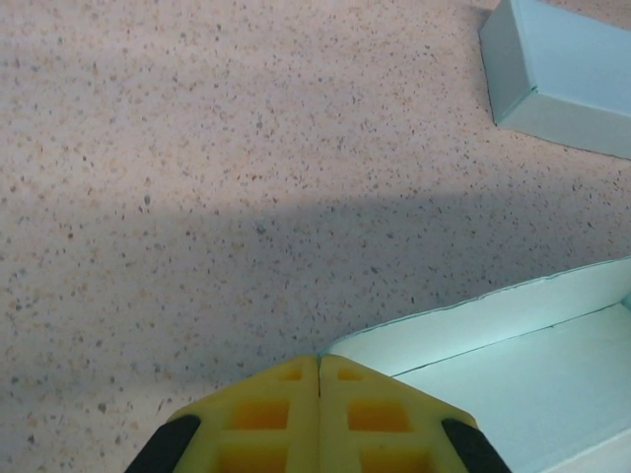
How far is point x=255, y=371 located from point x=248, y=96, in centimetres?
approximately 17.3 cm

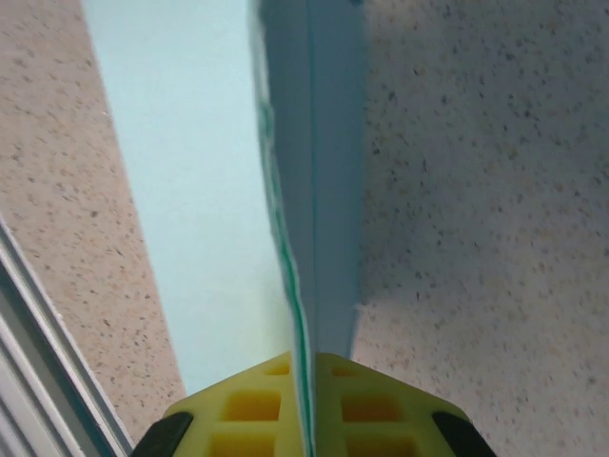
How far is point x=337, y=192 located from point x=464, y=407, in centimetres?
approximately 14.8 cm

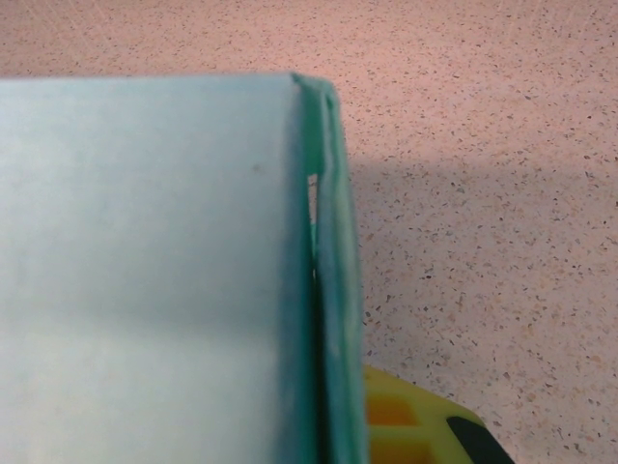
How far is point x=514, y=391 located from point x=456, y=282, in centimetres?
approximately 6.3 cm

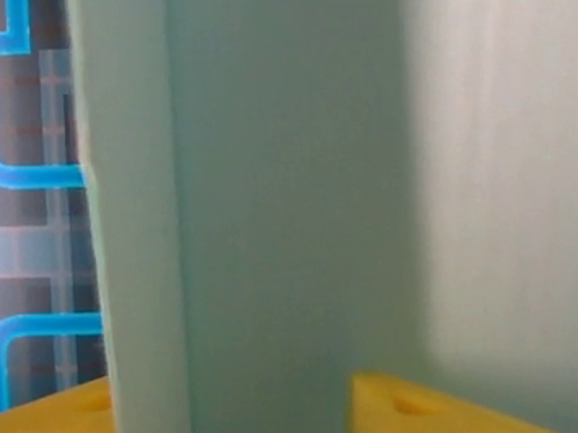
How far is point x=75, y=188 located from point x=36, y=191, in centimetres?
approximately 3.0 cm

